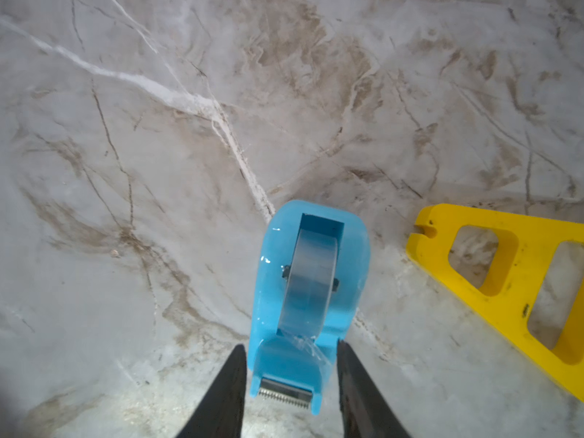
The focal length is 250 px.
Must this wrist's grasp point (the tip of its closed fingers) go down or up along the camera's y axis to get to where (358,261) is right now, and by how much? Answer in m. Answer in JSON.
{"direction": "up", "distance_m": 0.031}

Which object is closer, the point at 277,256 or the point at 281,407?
the point at 277,256

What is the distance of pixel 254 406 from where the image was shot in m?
0.16

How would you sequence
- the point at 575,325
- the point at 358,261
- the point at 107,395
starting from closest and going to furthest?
the point at 358,261 → the point at 575,325 → the point at 107,395

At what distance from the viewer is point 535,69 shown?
15.5 cm

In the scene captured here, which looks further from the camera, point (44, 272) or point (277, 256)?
point (44, 272)

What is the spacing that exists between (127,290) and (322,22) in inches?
8.48

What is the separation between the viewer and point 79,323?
170mm

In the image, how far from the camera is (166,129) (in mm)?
169

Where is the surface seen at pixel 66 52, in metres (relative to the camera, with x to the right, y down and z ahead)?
(-0.162, -0.111, 0.175)

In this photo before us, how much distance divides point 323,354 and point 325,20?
0.644 feet

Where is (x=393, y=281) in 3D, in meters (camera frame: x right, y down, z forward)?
(0.065, 0.037, 0.158)

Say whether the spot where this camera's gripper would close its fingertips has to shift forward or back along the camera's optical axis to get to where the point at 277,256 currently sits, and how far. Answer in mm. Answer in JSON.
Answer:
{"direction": "forward", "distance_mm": 25}

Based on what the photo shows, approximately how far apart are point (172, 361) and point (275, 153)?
5.80 inches

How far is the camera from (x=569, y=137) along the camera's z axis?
15.3 centimetres

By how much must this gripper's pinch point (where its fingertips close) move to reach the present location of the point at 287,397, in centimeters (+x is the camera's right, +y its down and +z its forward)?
(-0.3, 3.1, 2.4)

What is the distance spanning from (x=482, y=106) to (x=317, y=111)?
0.11 m

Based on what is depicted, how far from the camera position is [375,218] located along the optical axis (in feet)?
0.52

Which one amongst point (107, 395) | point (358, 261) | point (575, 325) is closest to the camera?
point (358, 261)

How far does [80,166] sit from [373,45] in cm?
21.6

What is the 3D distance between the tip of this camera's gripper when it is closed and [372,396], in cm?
3.5

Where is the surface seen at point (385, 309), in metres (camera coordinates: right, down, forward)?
(0.060, 0.054, 0.158)

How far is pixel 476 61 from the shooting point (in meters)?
0.16

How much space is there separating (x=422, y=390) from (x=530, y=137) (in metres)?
0.17

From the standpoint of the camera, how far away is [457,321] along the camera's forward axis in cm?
15.5

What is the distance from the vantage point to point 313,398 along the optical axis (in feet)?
0.39
